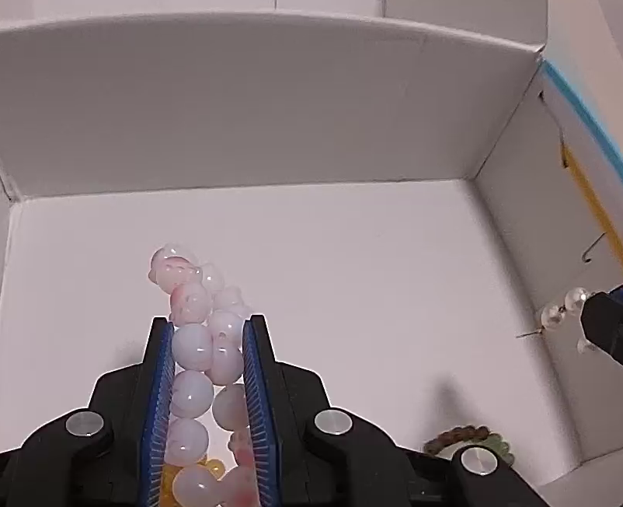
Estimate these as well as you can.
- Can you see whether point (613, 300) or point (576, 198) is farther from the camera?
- point (576, 198)
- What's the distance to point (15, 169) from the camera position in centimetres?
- around 22.6cm
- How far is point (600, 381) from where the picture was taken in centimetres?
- around 23.9cm
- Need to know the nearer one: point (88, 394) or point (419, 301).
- point (88, 394)
